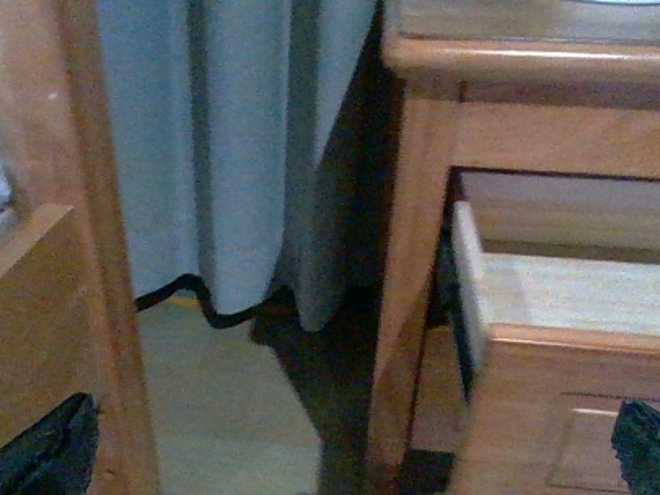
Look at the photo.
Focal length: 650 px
What's the distance between the spot at [571, 227] and the plain wooden bed frame post @ [33, 132]?
38.6 centimetres
What's the camera's distance to the plain wooden bed frame post @ [33, 132]?
39.3 centimetres
Tell me the distance from the camera to the spot at [540, 389].
30.0 centimetres
The spot at [431, 121] is how far from the camera?
45.0 centimetres
How much is the distance from the spot at [194, 114] to the spot at [431, 121]?
45.1 centimetres
Depth estimate for the spot at [232, 152], please.
80.6 centimetres
If I'm looking through this camera, how far away is the spot at [610, 380]?
29.4 centimetres
I want to know how far the spot at [184, 147] is from the camera.
84.8 centimetres
